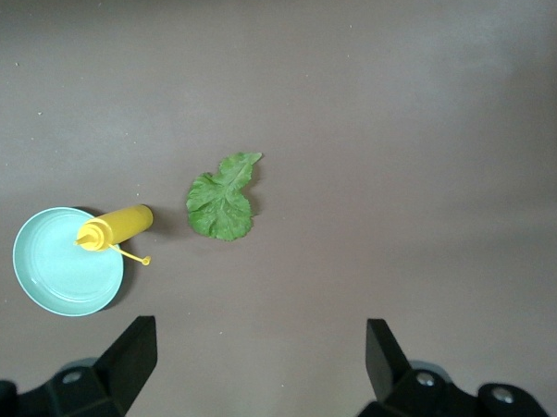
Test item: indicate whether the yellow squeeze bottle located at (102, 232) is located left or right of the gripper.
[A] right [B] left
B
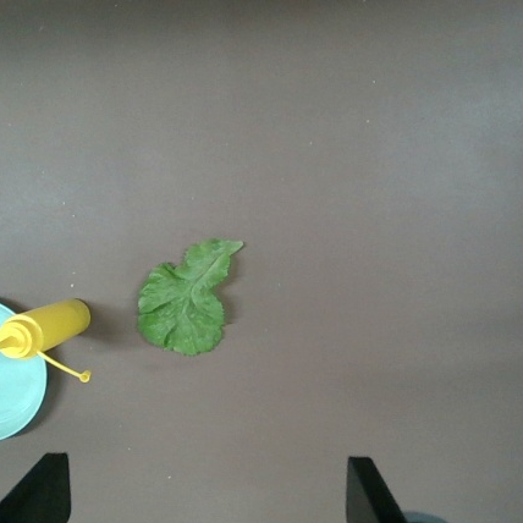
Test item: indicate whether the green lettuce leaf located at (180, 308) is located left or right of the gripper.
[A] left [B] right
A
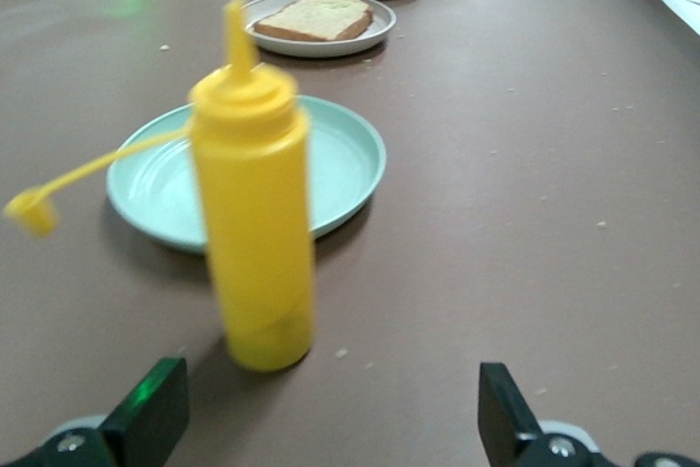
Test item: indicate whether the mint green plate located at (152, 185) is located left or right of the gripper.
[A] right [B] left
B
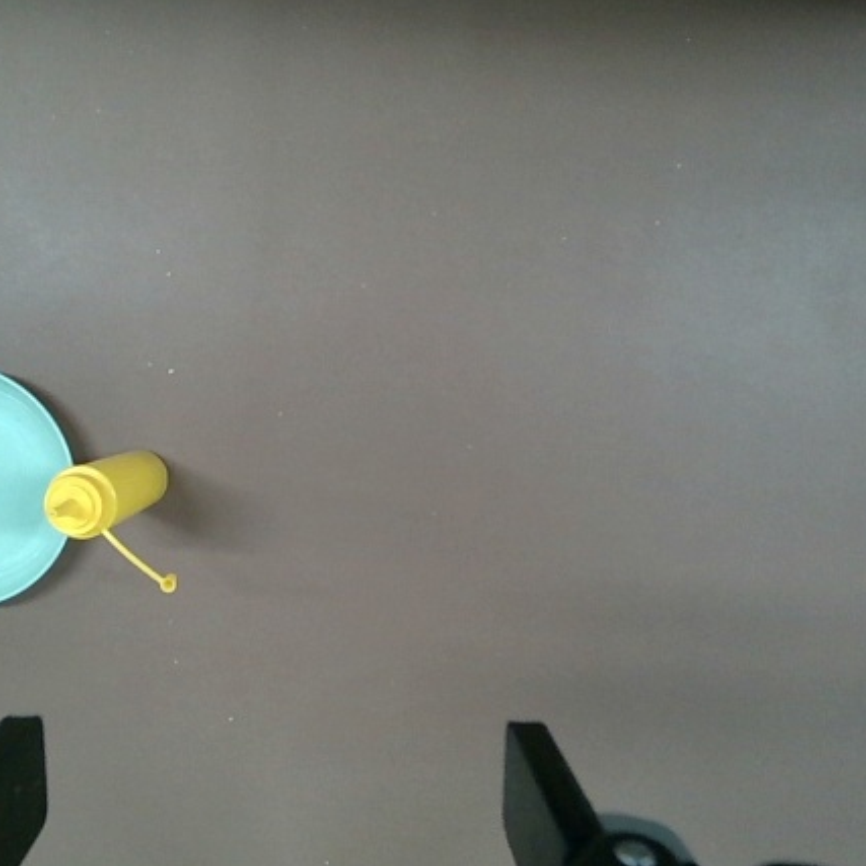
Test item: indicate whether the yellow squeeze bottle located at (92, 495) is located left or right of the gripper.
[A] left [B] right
A
